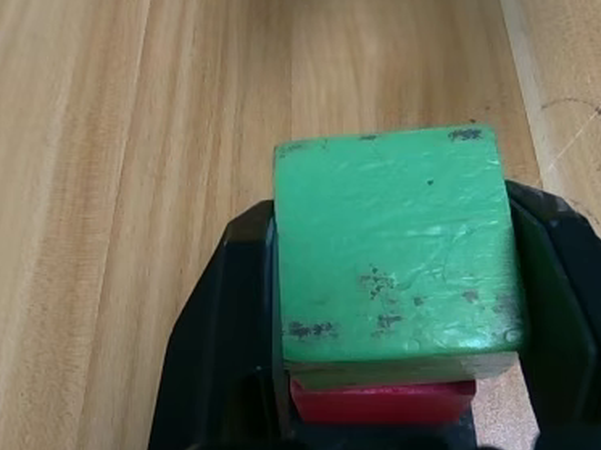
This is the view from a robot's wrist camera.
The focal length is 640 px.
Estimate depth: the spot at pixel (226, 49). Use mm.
~222 mm

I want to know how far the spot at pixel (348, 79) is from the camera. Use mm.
~215 mm

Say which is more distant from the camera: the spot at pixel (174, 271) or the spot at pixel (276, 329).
The spot at pixel (174, 271)

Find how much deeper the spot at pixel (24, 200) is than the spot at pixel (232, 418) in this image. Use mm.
~117 mm

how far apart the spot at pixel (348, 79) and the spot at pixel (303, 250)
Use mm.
~115 mm

